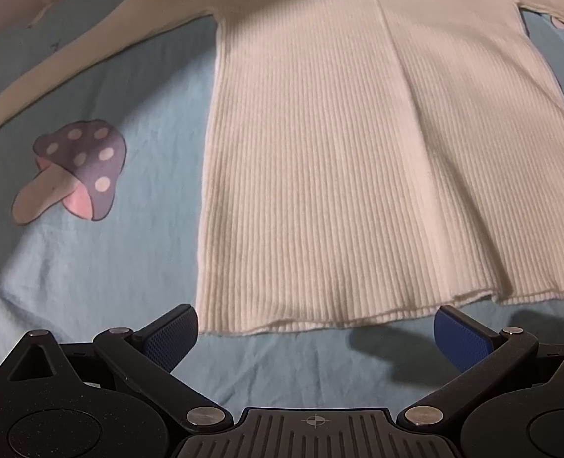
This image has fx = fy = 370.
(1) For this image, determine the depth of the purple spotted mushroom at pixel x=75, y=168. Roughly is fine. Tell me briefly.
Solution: It's roughly 30 cm from the lens.
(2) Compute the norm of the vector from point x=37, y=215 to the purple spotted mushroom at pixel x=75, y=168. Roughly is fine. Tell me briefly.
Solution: I'd say 6 cm.
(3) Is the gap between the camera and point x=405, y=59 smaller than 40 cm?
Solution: yes
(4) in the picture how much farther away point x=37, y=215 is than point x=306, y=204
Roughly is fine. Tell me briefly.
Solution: 4 cm more distance.
